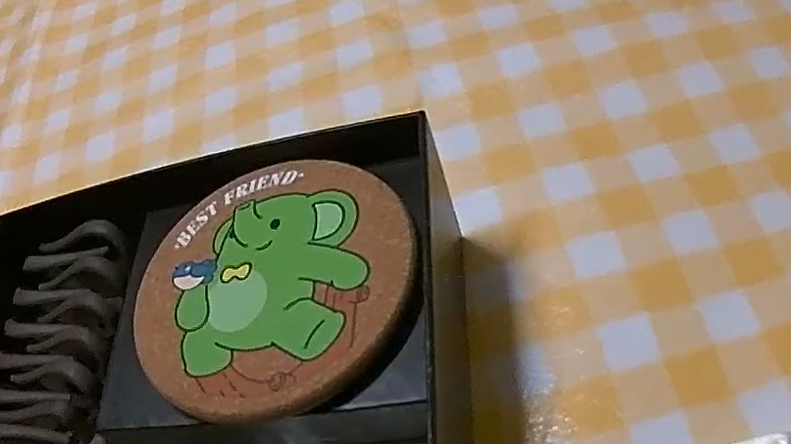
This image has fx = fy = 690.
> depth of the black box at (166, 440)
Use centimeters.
Roughly 21.0 cm from the viewpoint.
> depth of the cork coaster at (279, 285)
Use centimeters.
Roughly 21.2 cm from the viewpoint.
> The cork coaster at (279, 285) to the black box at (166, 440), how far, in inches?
They're about 2.5 in apart.
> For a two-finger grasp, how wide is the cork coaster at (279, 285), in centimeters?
It measures about 9.8 cm.
